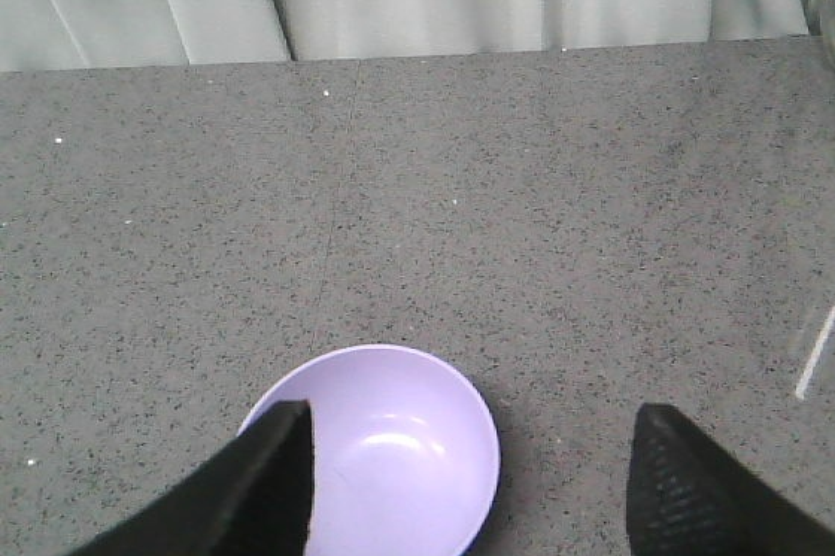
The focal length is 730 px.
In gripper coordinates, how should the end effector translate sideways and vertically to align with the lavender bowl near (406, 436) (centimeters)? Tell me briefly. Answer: Move 3.8 centimeters to the left and 16.6 centimeters down.
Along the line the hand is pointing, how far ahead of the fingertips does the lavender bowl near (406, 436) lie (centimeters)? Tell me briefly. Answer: Estimated 25.5 centimeters.
